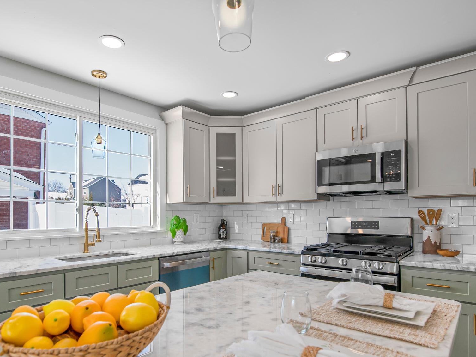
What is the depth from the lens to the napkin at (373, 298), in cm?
100.7
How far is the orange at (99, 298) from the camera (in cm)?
76.0
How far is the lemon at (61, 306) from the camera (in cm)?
68.0
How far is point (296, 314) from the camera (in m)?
0.775
